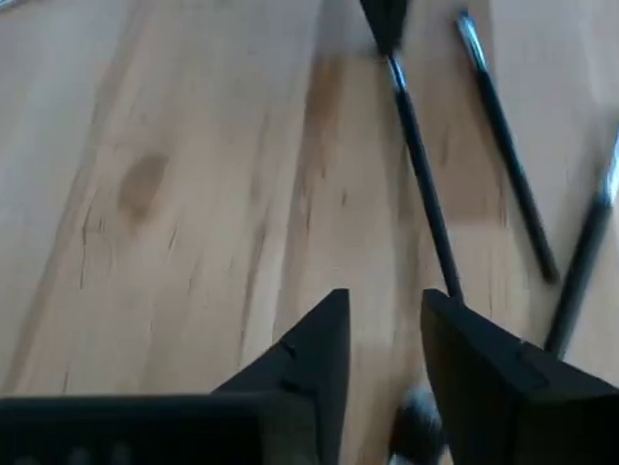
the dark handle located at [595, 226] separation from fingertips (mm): 102
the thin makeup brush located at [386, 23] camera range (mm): 187
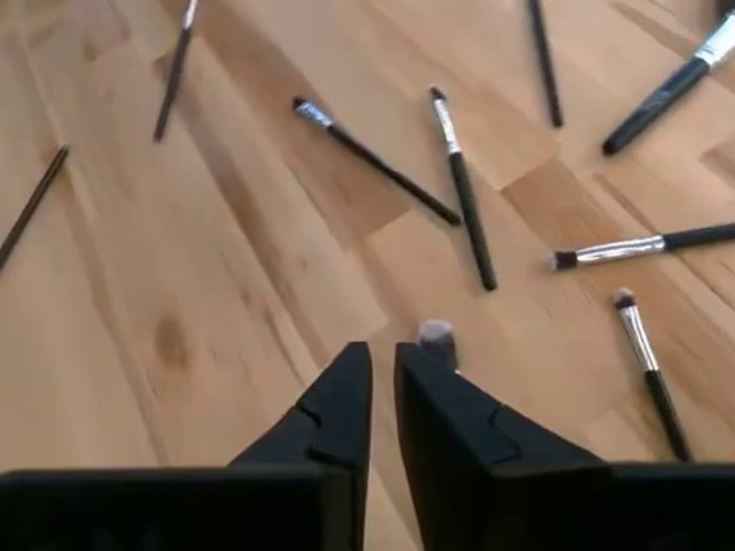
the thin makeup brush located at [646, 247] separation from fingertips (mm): 189
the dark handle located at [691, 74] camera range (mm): 262
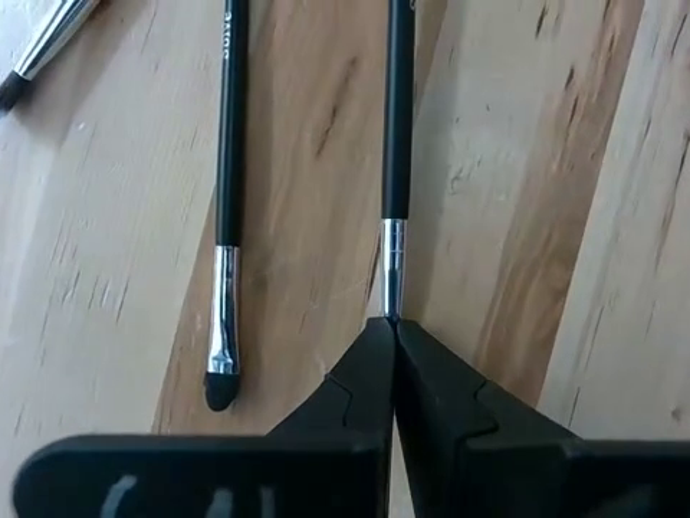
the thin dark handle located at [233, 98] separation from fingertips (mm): 66
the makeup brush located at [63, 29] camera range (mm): 105
